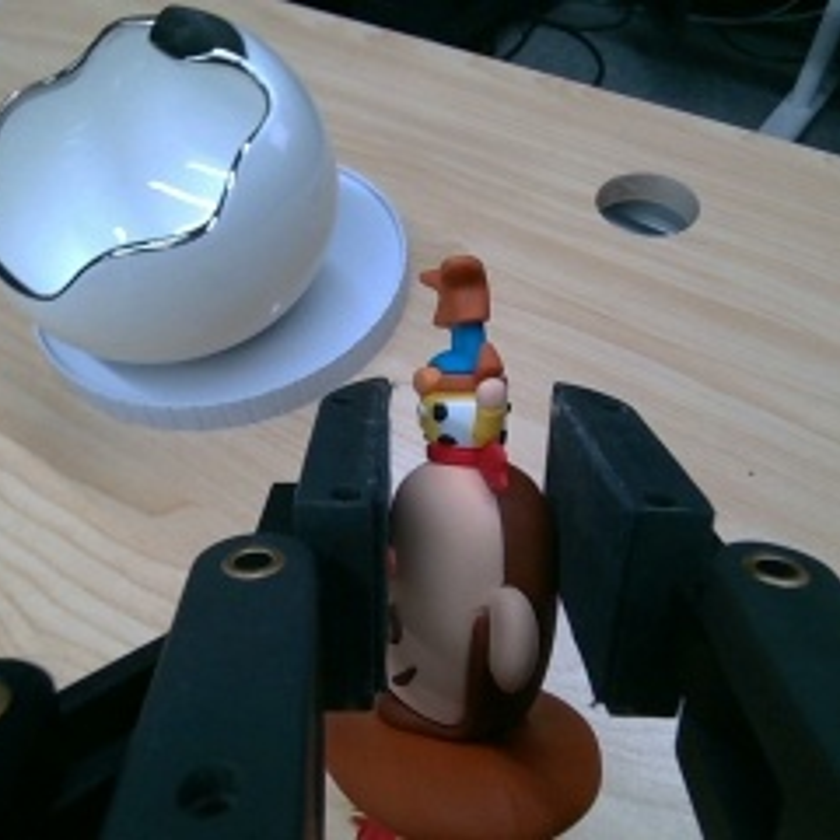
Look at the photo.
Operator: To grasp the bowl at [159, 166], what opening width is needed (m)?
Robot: I'd estimate 0.119 metres.
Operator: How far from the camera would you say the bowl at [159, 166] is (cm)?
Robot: That's 32.0 centimetres.
